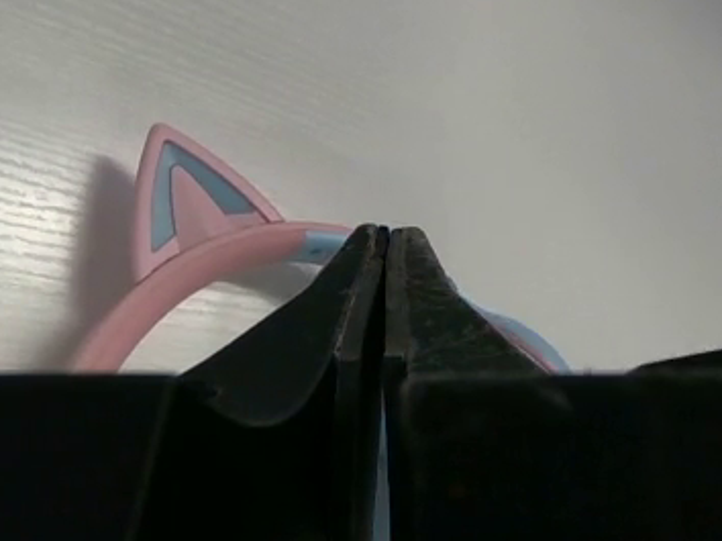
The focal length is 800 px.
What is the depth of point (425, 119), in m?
0.376
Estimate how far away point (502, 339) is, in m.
0.091
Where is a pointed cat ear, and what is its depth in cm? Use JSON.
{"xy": [192, 201], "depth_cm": 25.7}
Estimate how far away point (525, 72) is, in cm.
44.1
